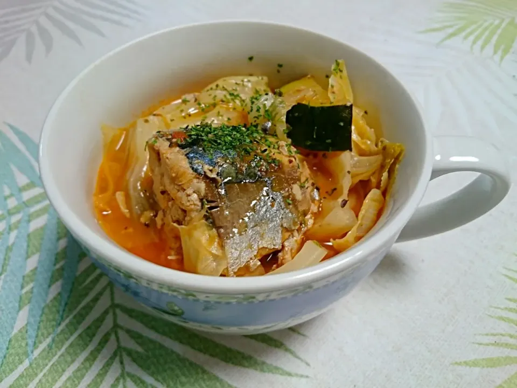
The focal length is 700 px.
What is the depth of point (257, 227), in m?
0.20
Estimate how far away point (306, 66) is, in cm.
24.4
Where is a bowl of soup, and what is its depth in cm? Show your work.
Location: (250, 170)
Edge pixels: (40, 164), (508, 180)
Size in pixels = sqrt((508 - 40)^2 + (180 - 164)^2) = 468 px
Real size ≈ 14.2 cm
Depth = focal length * real size / size in pixels = 700 * 14.2 / 468 = 21.2 cm
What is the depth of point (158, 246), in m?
0.21
